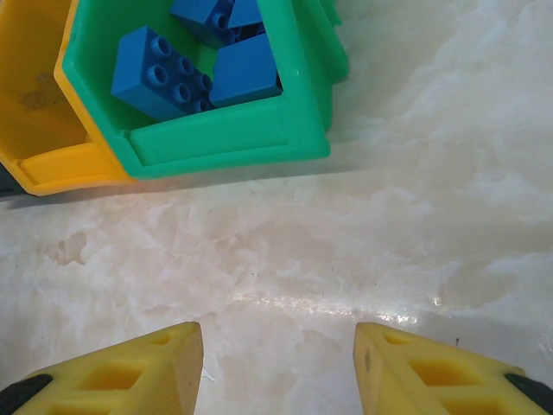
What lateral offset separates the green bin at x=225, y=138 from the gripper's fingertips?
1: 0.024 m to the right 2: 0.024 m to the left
2: 0.024 m to the left
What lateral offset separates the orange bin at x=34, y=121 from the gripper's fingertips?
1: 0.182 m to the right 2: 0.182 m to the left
2: 0.182 m to the left
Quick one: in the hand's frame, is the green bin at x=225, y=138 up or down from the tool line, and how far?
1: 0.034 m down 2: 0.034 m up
2: 0.034 m up
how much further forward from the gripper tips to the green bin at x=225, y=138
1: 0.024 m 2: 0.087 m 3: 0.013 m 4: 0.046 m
2: 0.087 m
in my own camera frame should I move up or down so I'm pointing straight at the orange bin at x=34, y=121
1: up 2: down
1: up
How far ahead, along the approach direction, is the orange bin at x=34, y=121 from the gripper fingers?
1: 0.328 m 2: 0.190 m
2: 0.190 m
